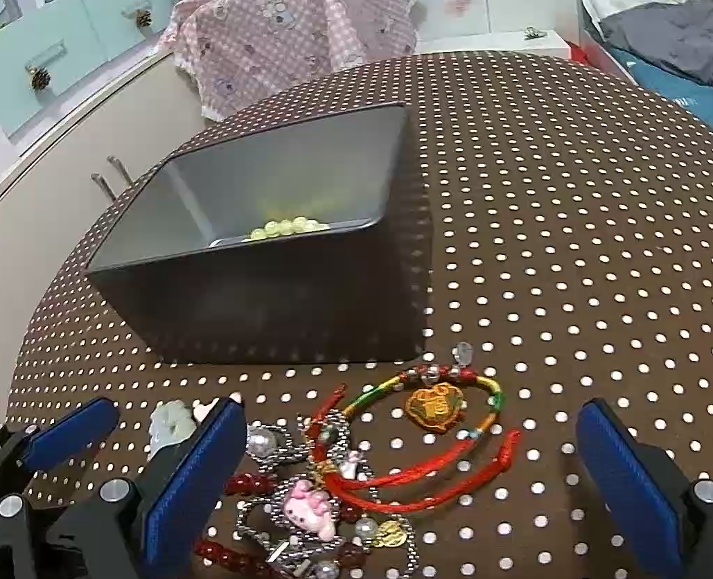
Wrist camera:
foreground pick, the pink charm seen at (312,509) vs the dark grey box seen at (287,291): the pink charm
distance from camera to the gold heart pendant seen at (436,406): 0.142 meters
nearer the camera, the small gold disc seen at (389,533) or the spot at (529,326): the small gold disc seen at (389,533)
